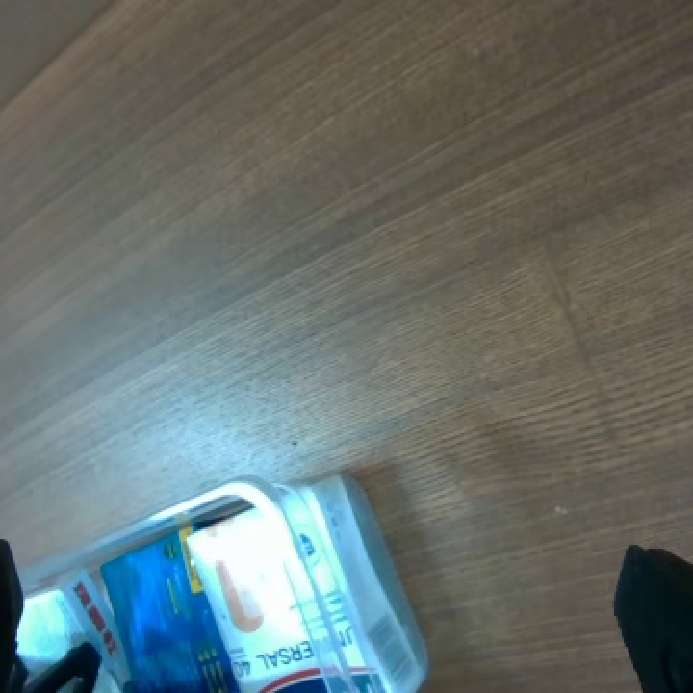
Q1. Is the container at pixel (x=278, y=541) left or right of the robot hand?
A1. left

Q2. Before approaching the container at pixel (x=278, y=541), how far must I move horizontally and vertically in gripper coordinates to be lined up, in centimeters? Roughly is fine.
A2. 3 cm left, 13 cm down

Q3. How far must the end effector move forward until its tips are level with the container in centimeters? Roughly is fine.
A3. 16 cm

